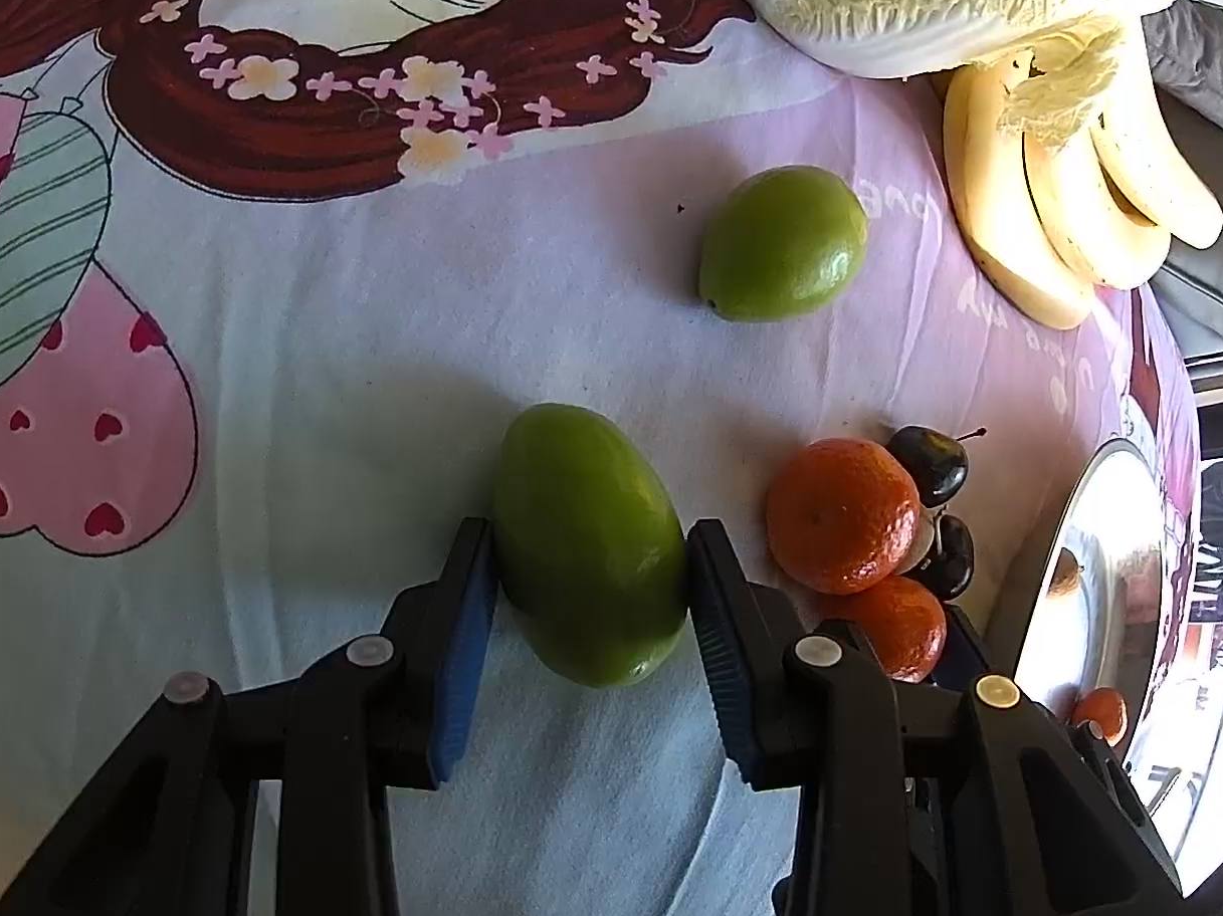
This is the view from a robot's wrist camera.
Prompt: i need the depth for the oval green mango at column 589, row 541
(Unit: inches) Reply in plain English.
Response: I'd say 4.2 in.

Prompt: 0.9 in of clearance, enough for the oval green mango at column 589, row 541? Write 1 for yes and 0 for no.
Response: 0

